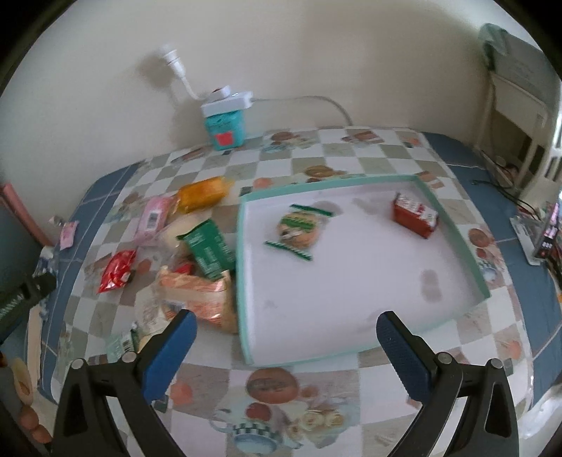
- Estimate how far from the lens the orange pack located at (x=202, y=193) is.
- 31.4 centimeters
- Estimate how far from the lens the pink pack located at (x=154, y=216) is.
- 30.3 centimeters
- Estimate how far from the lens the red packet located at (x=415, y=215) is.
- 25.2 centimeters
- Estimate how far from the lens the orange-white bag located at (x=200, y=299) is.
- 20.2 centimeters
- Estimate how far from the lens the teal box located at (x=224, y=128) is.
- 41.2 centimeters
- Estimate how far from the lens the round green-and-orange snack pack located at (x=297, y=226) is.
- 26.6 centimeters
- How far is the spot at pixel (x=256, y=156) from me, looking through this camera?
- 42.1 centimeters
